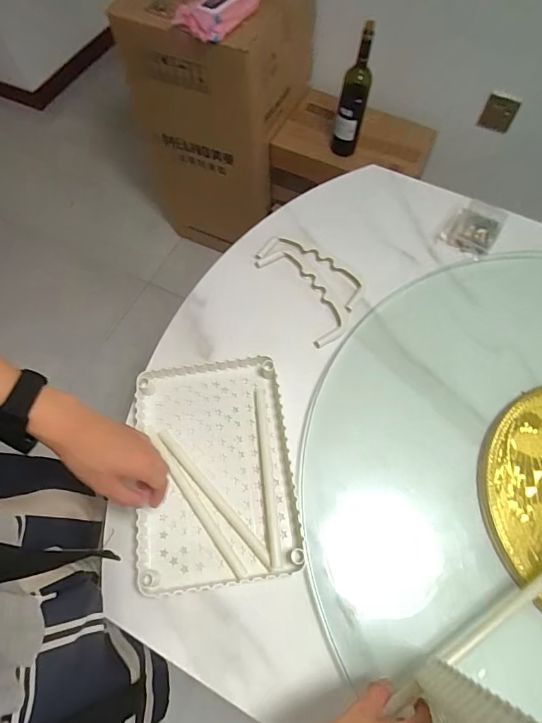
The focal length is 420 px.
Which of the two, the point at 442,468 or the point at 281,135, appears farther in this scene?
the point at 281,135

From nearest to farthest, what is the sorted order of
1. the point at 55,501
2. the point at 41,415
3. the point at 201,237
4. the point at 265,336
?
1. the point at 41,415
2. the point at 55,501
3. the point at 265,336
4. the point at 201,237

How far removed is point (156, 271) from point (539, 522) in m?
1.539

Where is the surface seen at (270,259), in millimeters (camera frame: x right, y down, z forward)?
(-1, -172, 708)

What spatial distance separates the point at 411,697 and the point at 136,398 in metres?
0.464

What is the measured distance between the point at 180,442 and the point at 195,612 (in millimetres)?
205

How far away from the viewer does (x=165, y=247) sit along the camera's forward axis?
171.0 centimetres

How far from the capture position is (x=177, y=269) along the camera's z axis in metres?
1.661

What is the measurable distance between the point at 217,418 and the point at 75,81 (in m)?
2.288

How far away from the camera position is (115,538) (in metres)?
0.535

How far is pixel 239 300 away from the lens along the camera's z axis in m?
0.677

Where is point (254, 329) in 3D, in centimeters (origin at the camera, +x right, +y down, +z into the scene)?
(-2.5, -5.0, 65.4)

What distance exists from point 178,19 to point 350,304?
33.12 inches

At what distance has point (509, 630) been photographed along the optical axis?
487mm

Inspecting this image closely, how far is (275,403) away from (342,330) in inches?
6.18

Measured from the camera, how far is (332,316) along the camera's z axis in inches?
25.98

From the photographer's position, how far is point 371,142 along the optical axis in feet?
4.015

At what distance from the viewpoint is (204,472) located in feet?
1.834

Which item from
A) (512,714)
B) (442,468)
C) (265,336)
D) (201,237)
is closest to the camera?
(512,714)

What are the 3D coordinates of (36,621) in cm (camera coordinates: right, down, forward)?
(-18.2, 20.1, 32.4)

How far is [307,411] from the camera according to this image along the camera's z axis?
1.971 feet

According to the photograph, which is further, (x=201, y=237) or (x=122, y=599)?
(x=201, y=237)

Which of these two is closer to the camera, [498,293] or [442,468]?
[442,468]
